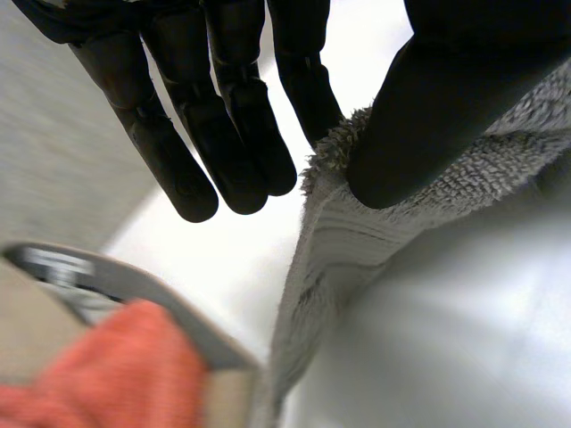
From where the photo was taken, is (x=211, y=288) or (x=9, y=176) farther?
(x=9, y=176)

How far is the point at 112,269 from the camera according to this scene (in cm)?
34.6

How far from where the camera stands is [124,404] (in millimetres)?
223

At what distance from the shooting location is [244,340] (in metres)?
0.238

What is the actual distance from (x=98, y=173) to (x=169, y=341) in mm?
393

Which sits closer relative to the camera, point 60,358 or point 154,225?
point 60,358

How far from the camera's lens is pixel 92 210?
52.8 centimetres

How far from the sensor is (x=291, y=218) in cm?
29.4

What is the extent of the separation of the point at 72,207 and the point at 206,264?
12.23 inches

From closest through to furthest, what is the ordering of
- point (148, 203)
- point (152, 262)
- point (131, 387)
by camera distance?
point (131, 387) → point (152, 262) → point (148, 203)

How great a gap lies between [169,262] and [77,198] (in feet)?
0.806

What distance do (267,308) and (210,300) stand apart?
0.215ft

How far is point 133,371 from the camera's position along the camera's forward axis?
0.236 meters

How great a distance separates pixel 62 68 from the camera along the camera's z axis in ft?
1.568

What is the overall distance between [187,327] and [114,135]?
0.390 metres

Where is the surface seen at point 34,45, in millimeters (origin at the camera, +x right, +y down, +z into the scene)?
(-331, -226, 456)

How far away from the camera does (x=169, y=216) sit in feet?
1.495

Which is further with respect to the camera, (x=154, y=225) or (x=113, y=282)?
(x=154, y=225)

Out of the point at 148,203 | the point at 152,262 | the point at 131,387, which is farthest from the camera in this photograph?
the point at 148,203

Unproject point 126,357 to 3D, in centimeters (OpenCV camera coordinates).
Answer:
(-11.8, 10.3, 25.5)

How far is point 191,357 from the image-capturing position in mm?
217

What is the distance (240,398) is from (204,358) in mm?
51

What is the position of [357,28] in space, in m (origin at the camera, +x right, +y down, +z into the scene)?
(0.104, -0.276, 0.510)
